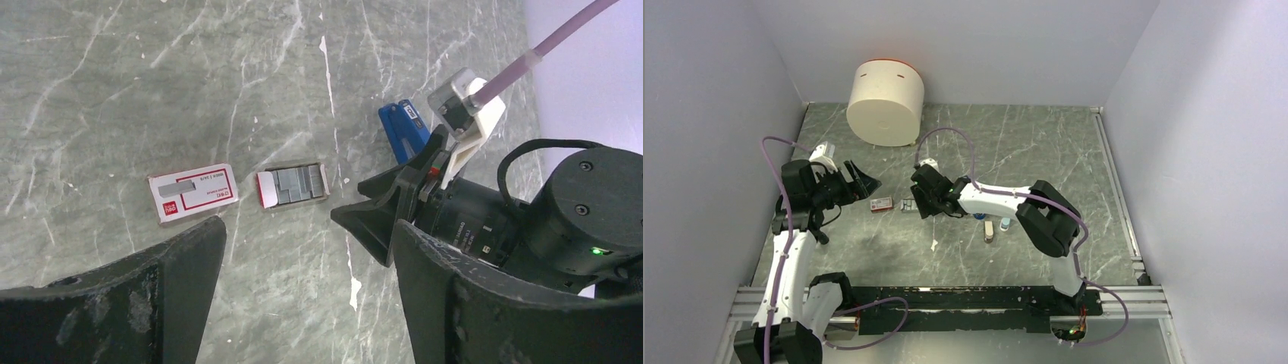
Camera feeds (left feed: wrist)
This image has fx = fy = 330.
Q1. The white label at pixel (192, 192) width (inches)? Tell me briefly.
A1. Something like 1.4 inches.

Q2. What length does the white label at pixel (192, 192) have (inches)? Tell me briefly.
A2. I'd put the white label at pixel (192, 192) at 2.6 inches.

Q3. Hey, which is nearer the camera, the blue stapler at pixel (402, 129) or the white label at pixel (192, 192)? Tell me briefly.
A3. Going with the white label.

